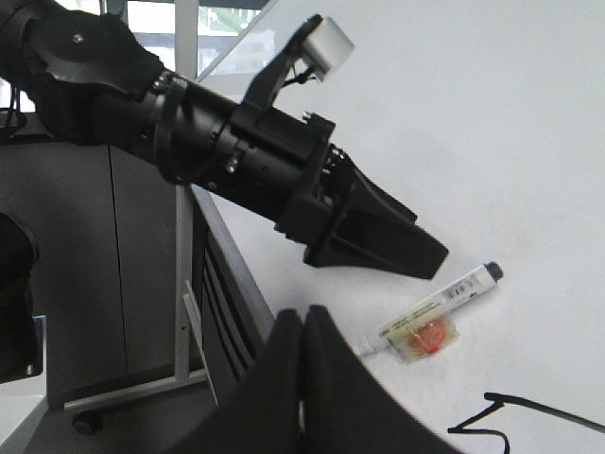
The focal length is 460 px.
depth of the point at x=407, y=76 (centimetres): 52.1
direct distance the point at x=407, y=76–the point at x=261, y=191 (centimetres): 31.4
more remote of the point at x=261, y=340 and the point at x=261, y=191: point at x=261, y=340
true distance the point at x=562, y=225 to the point at x=392, y=264 (centimetres): 15.0
viewer distance to the point at x=392, y=264 (centimetres): 27.0
the point at x=562, y=225 z distance from camera (centimetres): 33.5
